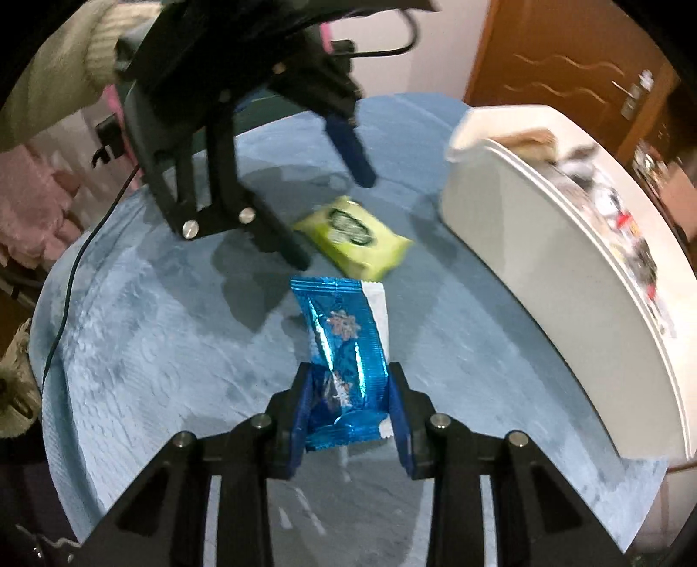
<question>Which of these two is further from the camera: the surface at <246, 244>, the blue foil packet at <343, 349>?</question>
<answer>the surface at <246, 244></answer>
<question>Which of the surface at <286, 418> or the surface at <350, 192> is the shorter distance from the camera?</question>
<answer>the surface at <286, 418></answer>
<question>distance camera the surface at <339, 421></question>
<answer>~0.103 meters</answer>
